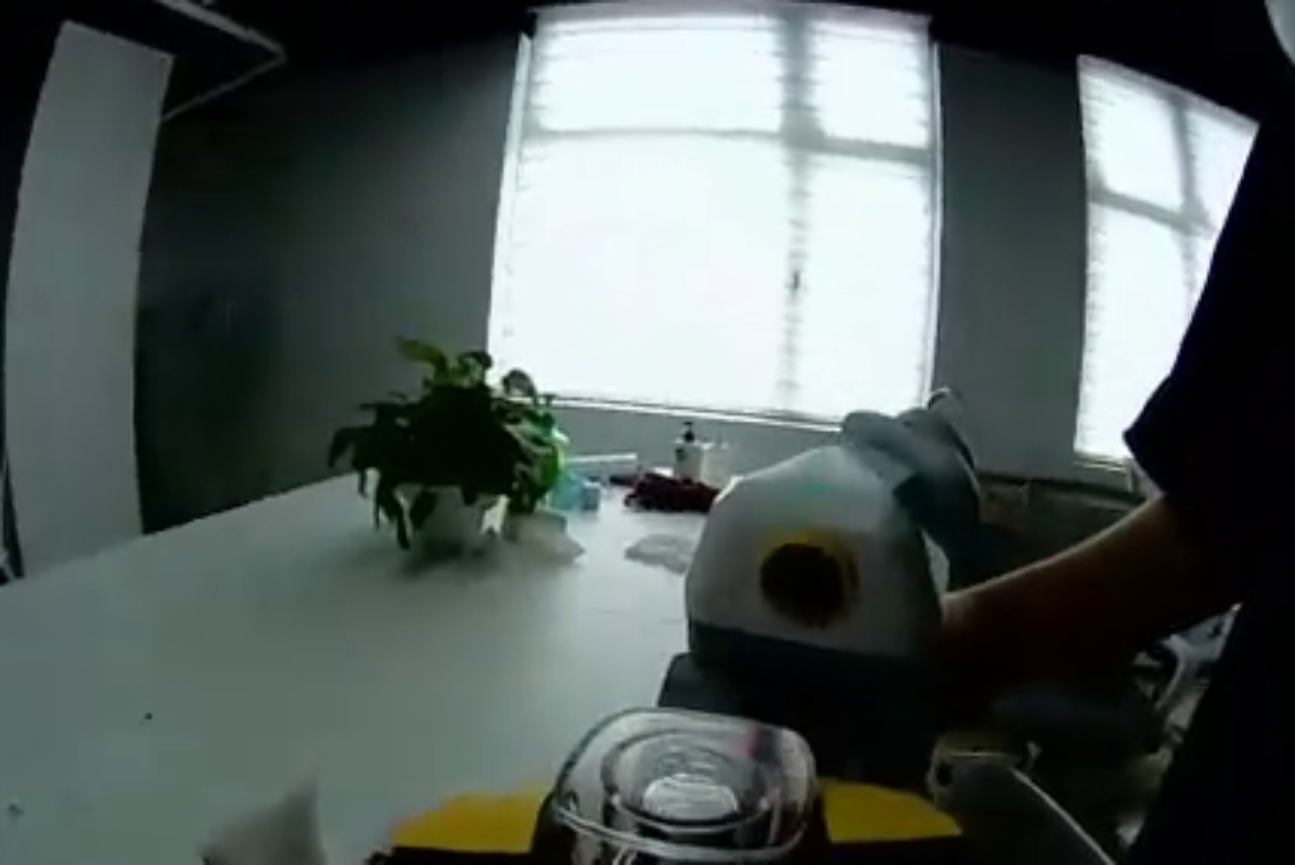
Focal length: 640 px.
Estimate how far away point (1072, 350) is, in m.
2.063
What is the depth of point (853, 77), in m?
2.069
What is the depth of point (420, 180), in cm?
248.6
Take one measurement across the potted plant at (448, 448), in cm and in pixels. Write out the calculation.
Actual size ≈ 32.6 cm
Endpoints: (380, 401), (532, 508)
Size in the image = √((532 − 380)² + (508 − 401)²) = 186 px
